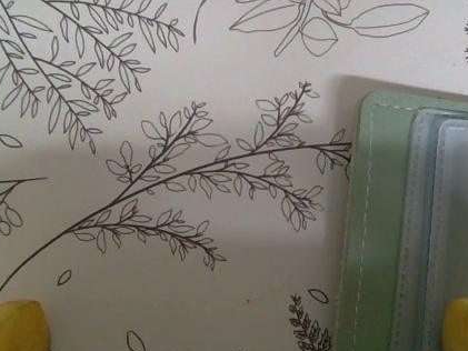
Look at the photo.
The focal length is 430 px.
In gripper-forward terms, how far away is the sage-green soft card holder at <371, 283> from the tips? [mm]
9 mm.
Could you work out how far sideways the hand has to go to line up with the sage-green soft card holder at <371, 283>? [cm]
2.6 cm to the right.
